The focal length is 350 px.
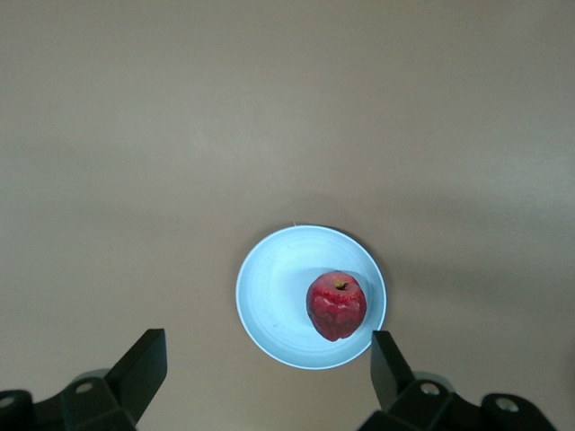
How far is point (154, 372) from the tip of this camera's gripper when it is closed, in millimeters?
51

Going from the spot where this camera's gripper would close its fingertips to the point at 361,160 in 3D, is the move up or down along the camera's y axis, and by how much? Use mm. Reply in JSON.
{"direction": "up", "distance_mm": 139}

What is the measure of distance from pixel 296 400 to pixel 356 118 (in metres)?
0.405

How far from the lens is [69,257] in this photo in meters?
0.531

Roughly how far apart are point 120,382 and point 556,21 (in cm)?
54.4

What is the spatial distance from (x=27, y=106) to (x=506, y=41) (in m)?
0.655

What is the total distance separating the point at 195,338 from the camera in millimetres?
517

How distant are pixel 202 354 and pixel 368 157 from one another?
37.1 cm

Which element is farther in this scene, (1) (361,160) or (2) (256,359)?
(2) (256,359)

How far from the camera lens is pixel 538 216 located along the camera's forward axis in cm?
42.8

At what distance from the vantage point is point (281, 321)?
48.8 centimetres

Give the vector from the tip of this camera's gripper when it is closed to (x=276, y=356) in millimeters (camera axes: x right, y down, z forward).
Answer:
(-9, 127, 316)

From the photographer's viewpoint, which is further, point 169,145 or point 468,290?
point 169,145

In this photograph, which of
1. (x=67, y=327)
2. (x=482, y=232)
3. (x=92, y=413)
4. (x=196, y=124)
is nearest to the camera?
(x=92, y=413)

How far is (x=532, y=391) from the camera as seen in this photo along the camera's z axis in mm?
454

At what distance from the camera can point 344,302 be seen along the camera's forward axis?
16.23 inches

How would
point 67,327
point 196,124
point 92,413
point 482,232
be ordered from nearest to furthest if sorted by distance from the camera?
point 92,413 < point 482,232 < point 196,124 < point 67,327

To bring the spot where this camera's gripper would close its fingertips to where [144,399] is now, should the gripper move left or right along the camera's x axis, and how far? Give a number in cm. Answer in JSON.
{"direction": "left", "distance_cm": 4.4}

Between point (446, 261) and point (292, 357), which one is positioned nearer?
point (446, 261)

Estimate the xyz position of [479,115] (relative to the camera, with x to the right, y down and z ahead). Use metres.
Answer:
(0.232, -0.128, 0.424)

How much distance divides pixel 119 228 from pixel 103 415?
0.475 metres

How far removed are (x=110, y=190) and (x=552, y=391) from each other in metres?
0.663

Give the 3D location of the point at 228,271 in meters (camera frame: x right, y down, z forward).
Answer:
(-0.088, 0.074, 0.497)

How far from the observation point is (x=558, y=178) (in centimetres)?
42.0

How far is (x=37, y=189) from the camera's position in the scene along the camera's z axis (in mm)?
525

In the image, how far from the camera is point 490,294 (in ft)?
1.469

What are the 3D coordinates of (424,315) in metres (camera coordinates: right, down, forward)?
(0.179, 0.129, 0.463)
